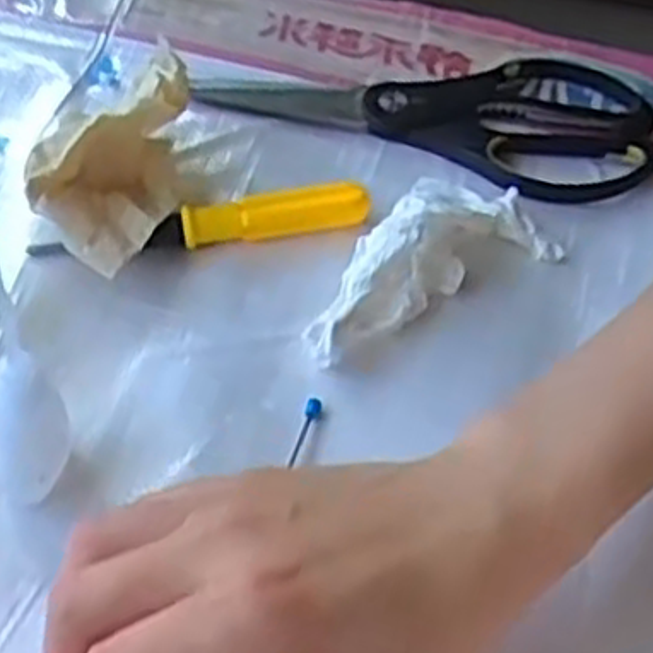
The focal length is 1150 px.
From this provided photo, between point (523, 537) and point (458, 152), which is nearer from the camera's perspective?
point (523, 537)

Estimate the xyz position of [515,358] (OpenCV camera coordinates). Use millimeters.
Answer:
(76, 12, 478)

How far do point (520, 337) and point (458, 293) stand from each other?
3.1cm

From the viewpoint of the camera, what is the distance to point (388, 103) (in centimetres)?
54.4

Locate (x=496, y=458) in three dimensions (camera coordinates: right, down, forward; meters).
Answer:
(0.051, 0.040, 0.361)

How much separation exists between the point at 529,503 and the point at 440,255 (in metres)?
0.15

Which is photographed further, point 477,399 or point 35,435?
point 477,399

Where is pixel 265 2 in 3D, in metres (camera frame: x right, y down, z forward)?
(-0.033, -0.176, 0.609)

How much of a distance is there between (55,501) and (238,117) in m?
0.22

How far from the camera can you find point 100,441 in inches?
16.93

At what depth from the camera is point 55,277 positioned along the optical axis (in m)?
0.47

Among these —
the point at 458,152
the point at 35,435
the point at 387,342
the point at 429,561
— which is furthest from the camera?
the point at 458,152

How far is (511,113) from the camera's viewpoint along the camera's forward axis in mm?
552

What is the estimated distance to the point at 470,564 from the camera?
1.093ft

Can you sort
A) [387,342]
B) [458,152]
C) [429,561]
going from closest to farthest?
[429,561] → [387,342] → [458,152]

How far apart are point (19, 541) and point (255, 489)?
0.11 m

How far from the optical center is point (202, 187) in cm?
51.7

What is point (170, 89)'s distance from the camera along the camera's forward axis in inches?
19.10

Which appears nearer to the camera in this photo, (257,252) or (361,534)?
(361,534)

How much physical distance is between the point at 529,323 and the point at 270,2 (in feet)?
0.79

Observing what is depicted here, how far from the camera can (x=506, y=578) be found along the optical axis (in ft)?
1.13

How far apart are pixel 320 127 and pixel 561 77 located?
0.13 m

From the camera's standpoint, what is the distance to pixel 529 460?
36.1cm
